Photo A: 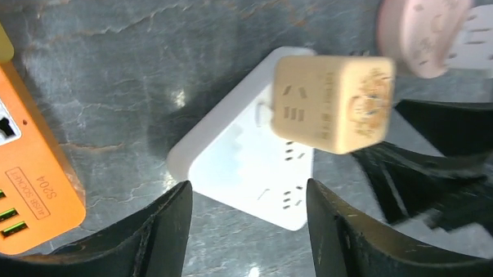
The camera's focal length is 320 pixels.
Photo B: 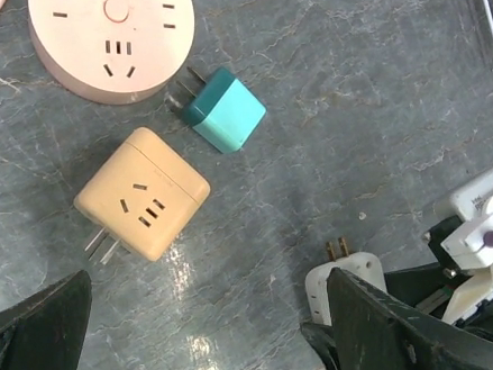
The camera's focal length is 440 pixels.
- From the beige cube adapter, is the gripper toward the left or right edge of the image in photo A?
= left
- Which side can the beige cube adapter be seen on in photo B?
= left
